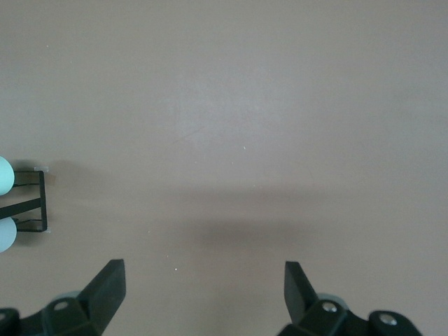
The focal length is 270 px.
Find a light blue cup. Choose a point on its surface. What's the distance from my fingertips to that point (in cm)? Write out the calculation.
Where the fingertips would meet: pixel (207, 267), depth ≈ 16.4 cm
Light blue cup: pixel (7, 173), depth ≈ 48.0 cm
Forward = object depth - fingertip depth = 48.0 - 16.4 = 31.6 cm
Right of the fingertips ≈ -38.0 cm
Down from the fingertips ≈ -5.2 cm
Total distance = √(forward² + right² + down²) = √(31.6² + (-38.0)² + (-5.2)²) = 49.7 cm
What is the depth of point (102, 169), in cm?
56.9
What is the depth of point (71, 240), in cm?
58.7
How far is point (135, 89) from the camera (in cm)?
55.0
